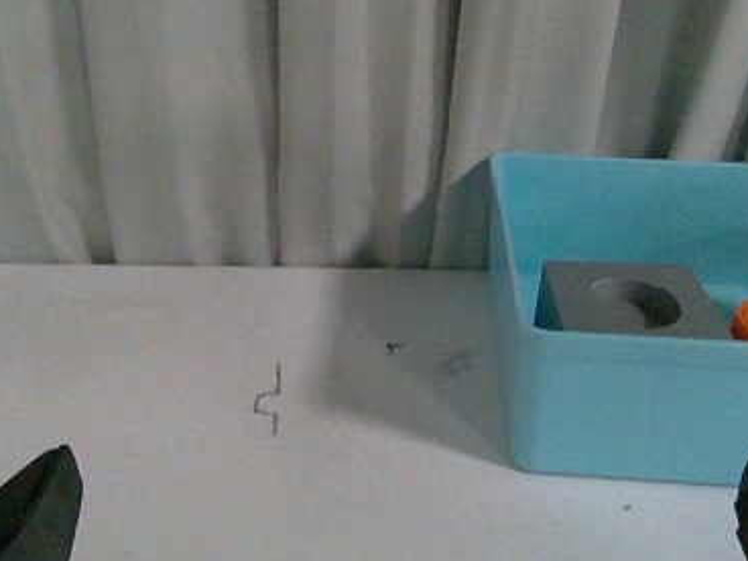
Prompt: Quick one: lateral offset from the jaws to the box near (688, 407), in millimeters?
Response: Should be 182 mm to the right.

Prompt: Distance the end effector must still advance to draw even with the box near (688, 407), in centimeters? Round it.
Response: Something like 25 cm.

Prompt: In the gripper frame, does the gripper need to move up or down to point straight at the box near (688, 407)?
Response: Move down.

